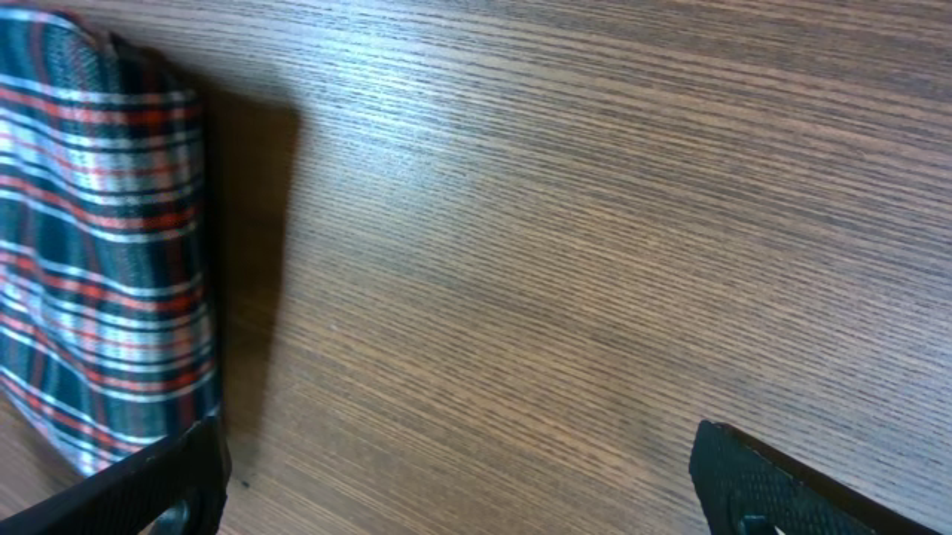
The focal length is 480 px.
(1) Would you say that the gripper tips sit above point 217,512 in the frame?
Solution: Yes.
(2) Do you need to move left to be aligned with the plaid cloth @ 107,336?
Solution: Yes.
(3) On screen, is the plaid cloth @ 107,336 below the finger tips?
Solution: No.
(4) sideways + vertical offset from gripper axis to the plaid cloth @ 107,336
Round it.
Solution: It's 0.15 m to the left and 0.04 m down in the gripper's frame.
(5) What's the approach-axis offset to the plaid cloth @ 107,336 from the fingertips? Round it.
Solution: Around 0.09 m to go.
